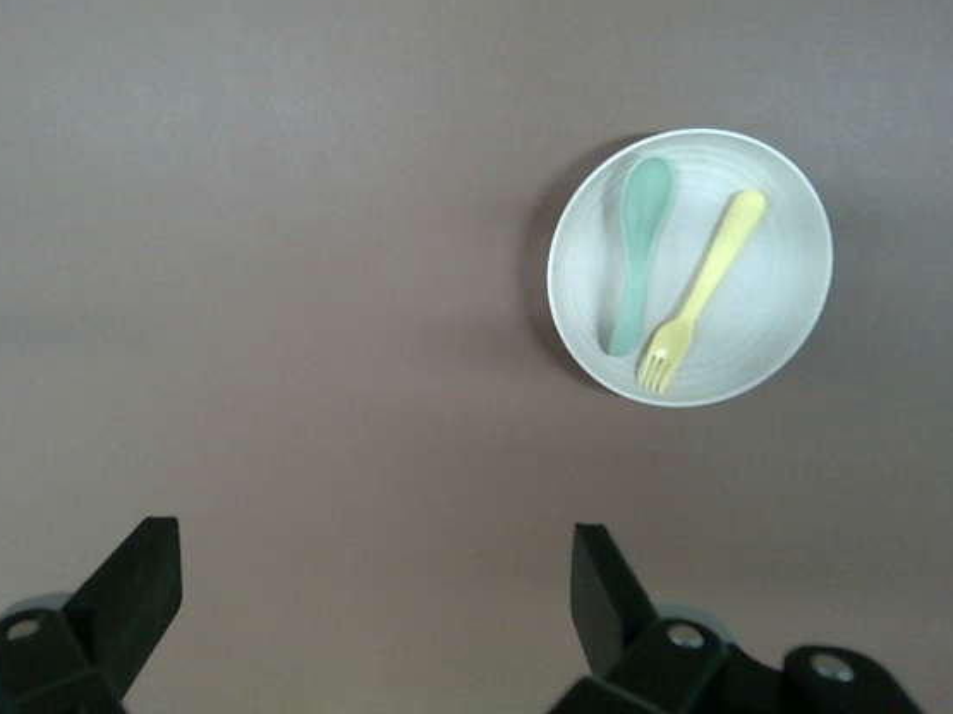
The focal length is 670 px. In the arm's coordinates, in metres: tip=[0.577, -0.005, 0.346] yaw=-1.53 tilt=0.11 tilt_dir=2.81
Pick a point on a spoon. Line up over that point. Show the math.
Spoon: pixel (648, 189)
Where the gripper would land: (423, 306)
Offset right in the image: about 0.160 m
Offset up in the image: about 0.086 m
Image right, in the arm's axes = (cos(yaw), sin(yaw)) = (cos(-1.53), sin(-1.53)) = (0.041, -0.999)
Image up, in the arm's axes = (-sin(yaw), cos(yaw)) = (0.999, 0.041)
Move = offset right * image right + offset up * image up = 0.160 * (0.041, -0.999) + 0.086 * (0.999, 0.041) = (0.092, -0.156) m
Goal = tip + move = (0.577, -0.005) + (0.092, -0.156) = (0.669, -0.161) m
Length of the move = sqrt(0.092^2 + (-0.156)^2) = 0.181 m
Lined up to begin with (within 0.02 m)? 0.181 >= 0.02, so no
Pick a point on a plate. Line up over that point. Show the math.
Plate: pixel (763, 311)
Where the gripper would land: (423, 306)
Offset right in the image: about 0.254 m
Offset up in the image: about -0.006 m
Image right, in the arm's axes = (cos(yaw), sin(yaw)) = (cos(-1.53), sin(-1.53)) = (0.041, -0.999)
Image up, in the arm's axes = (-sin(yaw), cos(yaw)) = (0.999, 0.041)
Move = offset right * image right + offset up * image up = 0.254 * (0.041, -0.999) + (-0.006) * (0.999, 0.041) = (0.004, -0.254) m
Goal = tip + move = (0.577, -0.005) + (0.004, -0.254) = (0.581, -0.259) m
Length of the move = sqrt(0.004^2 + (-0.254)^2) = 0.254 m
Lined up to begin with (within 0.02 m)? 0.254 >= 0.02, so no
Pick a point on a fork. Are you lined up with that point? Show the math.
Fork: pixel (672, 340)
Where the gripper would land: (423, 306)
Offset right in the image: about 0.186 m
Offset up in the image: about -0.027 m
Image right, in the arm's axes = (cos(yaw), sin(yaw)) = (cos(-1.53), sin(-1.53)) = (0.041, -0.999)
Image up, in the arm's axes = (-sin(yaw), cos(yaw)) = (0.999, 0.041)
Move = offset right * image right + offset up * image up = 0.186 * (0.041, -0.999) + (-0.027) * (0.999, 0.041) = (-0.019, -0.187) m
Goal = tip + move = (0.577, -0.005) + (-0.019, -0.187) = (0.558, -0.192) m
Length of the move = sqrt((-0.019)^2 + (-0.187)^2) = 0.188 m
Lined up (within 0.02 m)? 0.188 >= 0.02, so no
